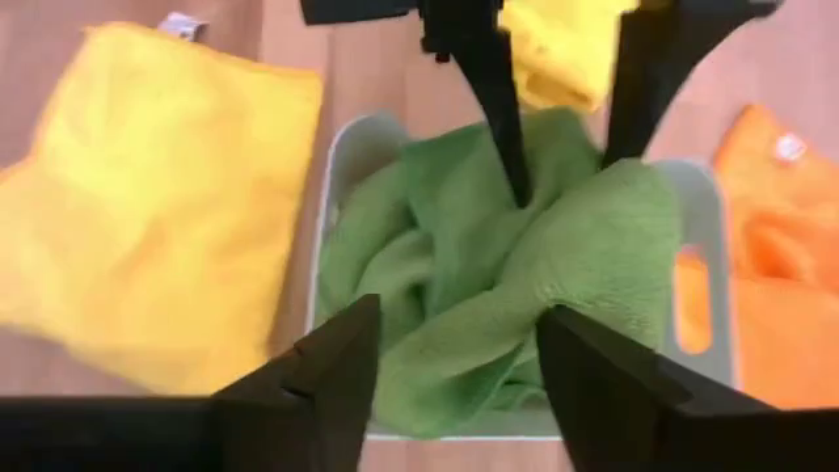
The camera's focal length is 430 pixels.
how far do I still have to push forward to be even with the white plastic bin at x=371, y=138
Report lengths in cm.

roughly 11.0 cm

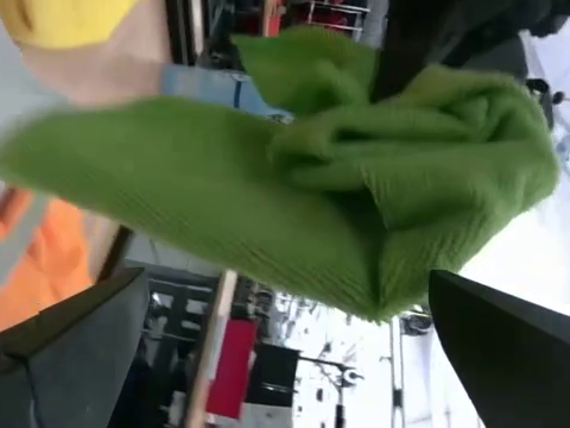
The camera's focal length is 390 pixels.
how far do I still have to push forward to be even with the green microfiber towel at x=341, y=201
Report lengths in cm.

roughly 3.1 cm

